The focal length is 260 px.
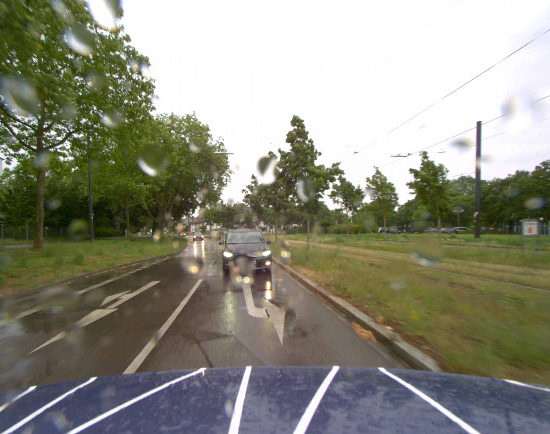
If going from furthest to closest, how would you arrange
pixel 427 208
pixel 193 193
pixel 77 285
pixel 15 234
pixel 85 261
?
1. pixel 193 193
2. pixel 15 234
3. pixel 427 208
4. pixel 85 261
5. pixel 77 285

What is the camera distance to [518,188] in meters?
37.0

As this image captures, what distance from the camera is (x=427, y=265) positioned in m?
10.9

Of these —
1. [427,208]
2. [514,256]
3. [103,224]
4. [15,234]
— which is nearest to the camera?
[514,256]

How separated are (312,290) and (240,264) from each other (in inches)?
114

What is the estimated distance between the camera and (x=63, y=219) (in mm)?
25030

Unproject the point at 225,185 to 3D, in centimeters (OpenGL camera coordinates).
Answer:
(-646, 386, -3249)

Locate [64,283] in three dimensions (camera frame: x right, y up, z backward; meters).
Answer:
(-7.06, -2.21, -7.79)

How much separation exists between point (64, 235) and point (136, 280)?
1006 inches

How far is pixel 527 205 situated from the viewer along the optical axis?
126 feet

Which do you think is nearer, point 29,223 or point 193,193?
point 29,223

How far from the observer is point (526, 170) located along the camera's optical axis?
4127 cm

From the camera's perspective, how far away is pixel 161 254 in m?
16.9

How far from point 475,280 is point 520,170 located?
45.0 m

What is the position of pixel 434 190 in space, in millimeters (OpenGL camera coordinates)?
(9508, 1517, -16945)

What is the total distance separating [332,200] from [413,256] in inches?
547

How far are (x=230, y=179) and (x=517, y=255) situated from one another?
84.8ft

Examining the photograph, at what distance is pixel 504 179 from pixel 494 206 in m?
4.16

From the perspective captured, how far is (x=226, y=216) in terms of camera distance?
44.6 meters

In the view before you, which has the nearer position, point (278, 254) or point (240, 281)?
point (240, 281)

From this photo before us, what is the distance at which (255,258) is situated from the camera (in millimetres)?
8609

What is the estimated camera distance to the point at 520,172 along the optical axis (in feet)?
137

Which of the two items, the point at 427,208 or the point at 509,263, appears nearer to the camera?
the point at 509,263
